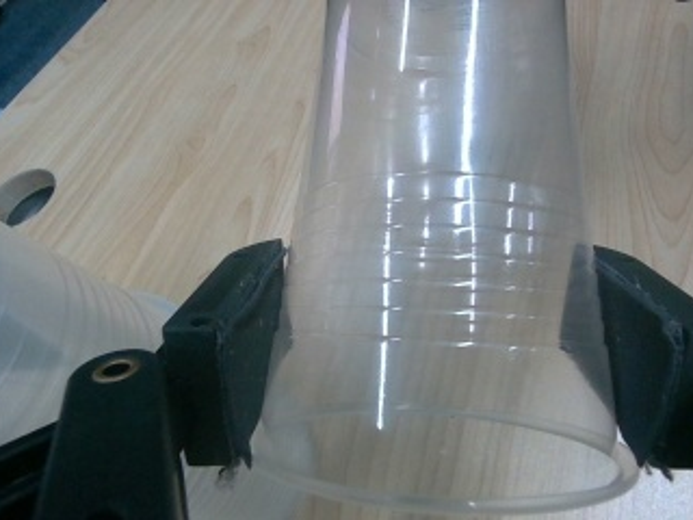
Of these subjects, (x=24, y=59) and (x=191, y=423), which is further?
(x=24, y=59)

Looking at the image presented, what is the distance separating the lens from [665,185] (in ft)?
0.732

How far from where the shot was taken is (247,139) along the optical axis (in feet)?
1.012

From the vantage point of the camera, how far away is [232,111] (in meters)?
0.327

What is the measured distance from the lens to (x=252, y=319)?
80 millimetres

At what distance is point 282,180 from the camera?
0.283 meters

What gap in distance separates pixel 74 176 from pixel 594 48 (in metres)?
0.351

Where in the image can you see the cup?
[445, 250]

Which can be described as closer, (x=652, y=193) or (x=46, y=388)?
(x=46, y=388)

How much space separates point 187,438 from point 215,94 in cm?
31.3

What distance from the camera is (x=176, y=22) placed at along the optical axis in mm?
406

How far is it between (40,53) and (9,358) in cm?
197.8

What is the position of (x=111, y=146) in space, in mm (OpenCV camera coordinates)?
(-162, -79, 337)

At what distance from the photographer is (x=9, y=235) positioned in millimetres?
92

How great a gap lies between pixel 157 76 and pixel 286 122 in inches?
5.23

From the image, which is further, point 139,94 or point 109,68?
point 109,68

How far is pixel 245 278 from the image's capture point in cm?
8.6

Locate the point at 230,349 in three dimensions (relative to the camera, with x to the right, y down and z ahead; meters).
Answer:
(-0.017, 0.013, 0.072)
